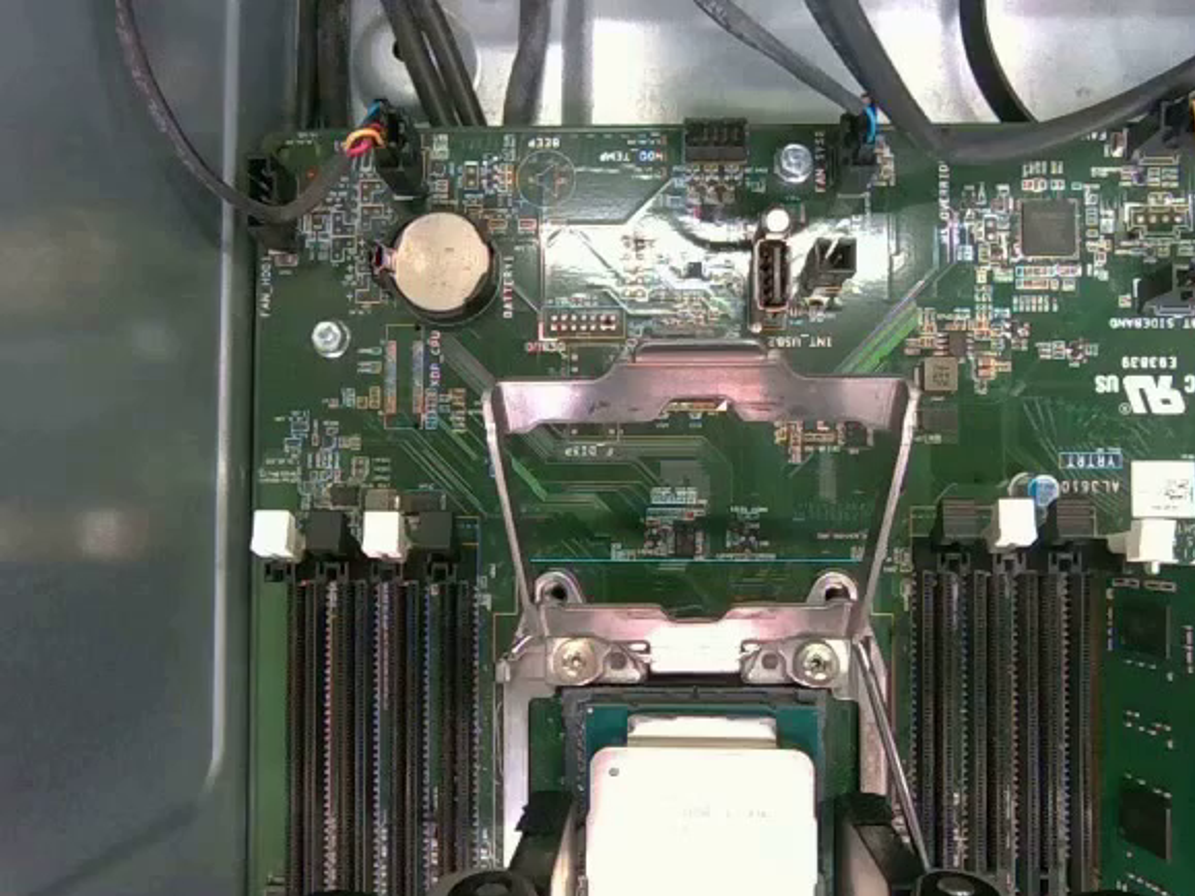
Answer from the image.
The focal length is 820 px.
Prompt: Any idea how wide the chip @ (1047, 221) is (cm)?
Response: 1.1 cm

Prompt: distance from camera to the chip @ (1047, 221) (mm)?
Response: 165 mm

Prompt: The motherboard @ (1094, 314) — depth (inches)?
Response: 6.5 in

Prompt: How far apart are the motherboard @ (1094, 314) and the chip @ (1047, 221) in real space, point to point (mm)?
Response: 21 mm

